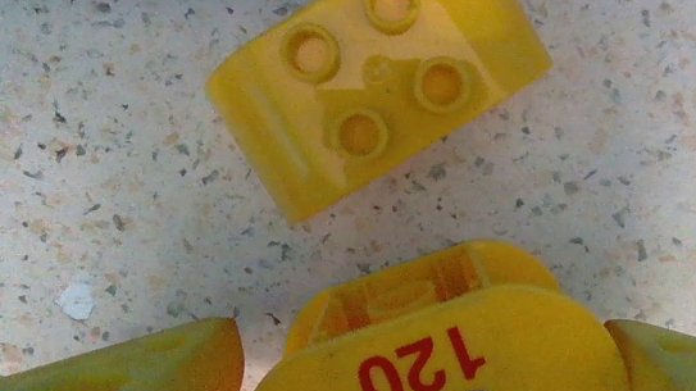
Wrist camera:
The planar move that aligns the end effector with the yellow block at 423,41 is 1mm to the right and 52mm up.
The fingertips would come level with the yellow block at 423,41 after a forward move of 18mm.
